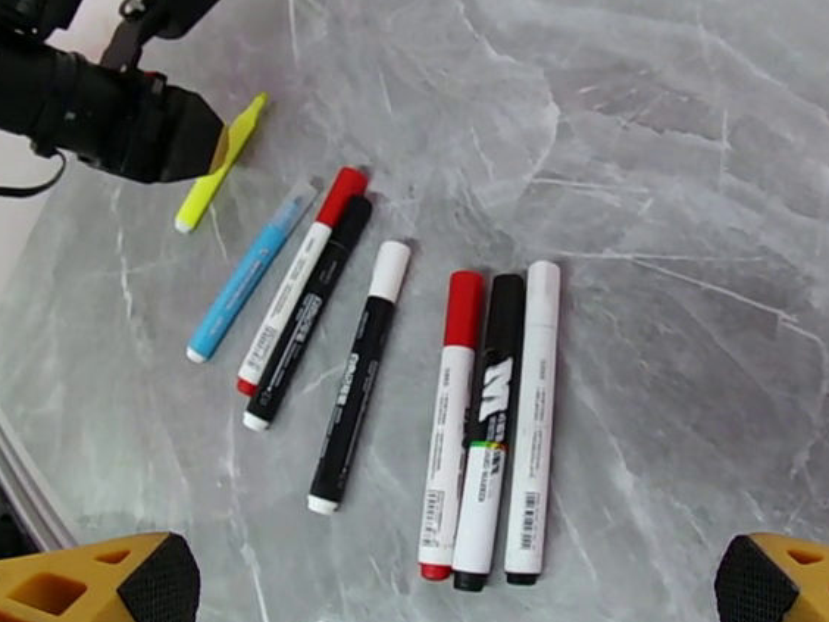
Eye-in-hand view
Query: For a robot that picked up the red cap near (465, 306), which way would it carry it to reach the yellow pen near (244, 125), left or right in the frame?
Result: left
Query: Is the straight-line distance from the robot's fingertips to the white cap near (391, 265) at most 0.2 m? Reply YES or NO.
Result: NO
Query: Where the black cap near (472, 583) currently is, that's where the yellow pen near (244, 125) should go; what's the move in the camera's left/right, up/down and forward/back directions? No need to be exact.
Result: 0.16 m to the right, then 0.24 m down, then 0.20 m back
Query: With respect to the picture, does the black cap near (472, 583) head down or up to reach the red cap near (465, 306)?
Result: up
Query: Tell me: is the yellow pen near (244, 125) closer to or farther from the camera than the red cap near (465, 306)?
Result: farther
